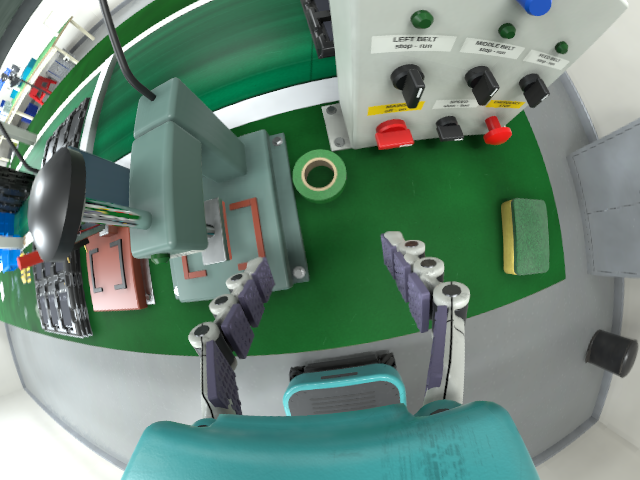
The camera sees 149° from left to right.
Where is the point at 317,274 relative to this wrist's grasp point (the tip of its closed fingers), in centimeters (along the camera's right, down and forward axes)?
(-0.6, 2.2, 13.6)

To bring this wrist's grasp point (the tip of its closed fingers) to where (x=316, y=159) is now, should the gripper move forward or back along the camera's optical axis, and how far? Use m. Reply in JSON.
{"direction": "forward", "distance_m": 0.124}

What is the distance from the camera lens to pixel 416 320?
0.100 metres

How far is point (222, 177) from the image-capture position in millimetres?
264

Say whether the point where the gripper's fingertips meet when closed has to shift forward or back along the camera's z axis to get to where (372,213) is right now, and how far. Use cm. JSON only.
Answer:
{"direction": "forward", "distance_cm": 13.2}

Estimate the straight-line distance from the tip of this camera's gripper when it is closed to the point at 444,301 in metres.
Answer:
0.081

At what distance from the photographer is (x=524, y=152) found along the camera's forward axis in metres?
0.258

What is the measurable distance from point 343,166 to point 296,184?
0.058 m

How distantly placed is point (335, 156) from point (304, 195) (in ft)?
0.191

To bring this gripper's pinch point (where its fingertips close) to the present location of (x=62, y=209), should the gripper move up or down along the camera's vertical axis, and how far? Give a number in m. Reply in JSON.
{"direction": "up", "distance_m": 0.030}

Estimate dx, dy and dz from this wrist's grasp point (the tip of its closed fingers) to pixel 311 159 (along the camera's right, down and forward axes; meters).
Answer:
(-0.013, -0.113, 0.125)

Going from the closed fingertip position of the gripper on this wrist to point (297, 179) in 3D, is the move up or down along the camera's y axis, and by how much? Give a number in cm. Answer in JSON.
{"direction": "up", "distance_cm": 8.9}

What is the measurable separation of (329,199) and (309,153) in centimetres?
6.0

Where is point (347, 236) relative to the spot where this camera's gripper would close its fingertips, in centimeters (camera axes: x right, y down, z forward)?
(2.9, -2.3, 13.4)

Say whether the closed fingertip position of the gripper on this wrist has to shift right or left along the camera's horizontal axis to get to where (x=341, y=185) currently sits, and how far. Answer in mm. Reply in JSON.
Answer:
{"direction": "right", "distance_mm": 21}

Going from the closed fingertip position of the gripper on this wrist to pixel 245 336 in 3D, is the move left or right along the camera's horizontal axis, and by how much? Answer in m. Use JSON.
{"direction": "left", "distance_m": 0.040}

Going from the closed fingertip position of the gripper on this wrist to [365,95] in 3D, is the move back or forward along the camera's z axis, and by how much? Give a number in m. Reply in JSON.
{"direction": "forward", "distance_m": 0.025}

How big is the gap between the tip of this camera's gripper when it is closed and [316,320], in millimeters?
154

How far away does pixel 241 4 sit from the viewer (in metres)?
0.333

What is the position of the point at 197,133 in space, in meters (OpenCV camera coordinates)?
(-0.100, -0.087, 0.168)
